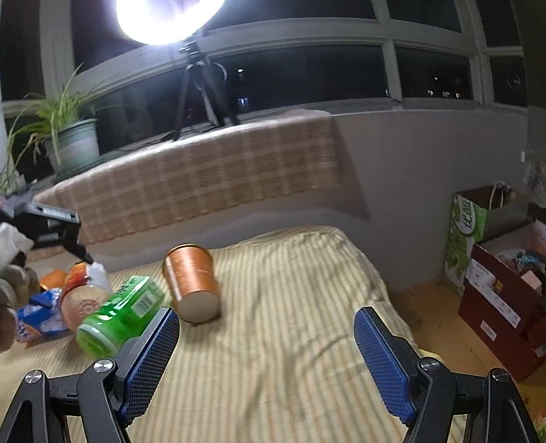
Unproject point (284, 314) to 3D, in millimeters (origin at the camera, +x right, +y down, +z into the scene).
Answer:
(13, 101, 282)

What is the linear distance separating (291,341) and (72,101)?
65.7 centimetres

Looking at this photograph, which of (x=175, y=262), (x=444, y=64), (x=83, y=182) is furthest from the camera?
(x=444, y=64)

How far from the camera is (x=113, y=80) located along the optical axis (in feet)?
3.02

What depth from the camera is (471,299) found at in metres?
0.43

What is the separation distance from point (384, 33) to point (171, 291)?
1.41m

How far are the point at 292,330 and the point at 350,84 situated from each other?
1230 millimetres

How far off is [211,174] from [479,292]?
1.811 ft

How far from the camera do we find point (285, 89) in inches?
43.88

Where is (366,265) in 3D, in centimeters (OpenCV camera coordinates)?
(12.7, 5.9, 34.8)

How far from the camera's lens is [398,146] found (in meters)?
0.46

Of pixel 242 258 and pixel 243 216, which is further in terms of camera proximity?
pixel 243 216

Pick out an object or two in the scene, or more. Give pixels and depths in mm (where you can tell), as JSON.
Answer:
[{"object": "green bag", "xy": [464, 236], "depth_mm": 496}, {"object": "checked cloth", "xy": [202, 180], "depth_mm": 426}, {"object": "red box", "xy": [522, 298]}]

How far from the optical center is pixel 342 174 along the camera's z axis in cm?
46.7

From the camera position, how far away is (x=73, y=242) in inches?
9.68

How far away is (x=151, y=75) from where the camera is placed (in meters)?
0.97

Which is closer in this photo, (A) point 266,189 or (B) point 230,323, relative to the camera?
(B) point 230,323

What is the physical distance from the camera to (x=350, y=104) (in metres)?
1.15
